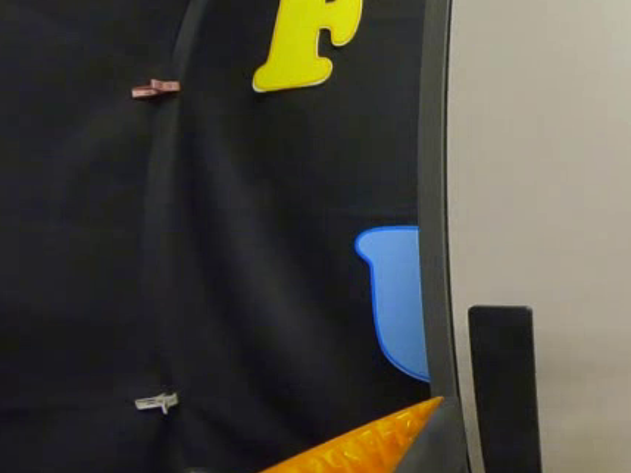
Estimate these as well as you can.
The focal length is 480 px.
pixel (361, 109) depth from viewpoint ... 0.787 m
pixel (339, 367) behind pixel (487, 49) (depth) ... 0.594 m
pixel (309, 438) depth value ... 0.839 m
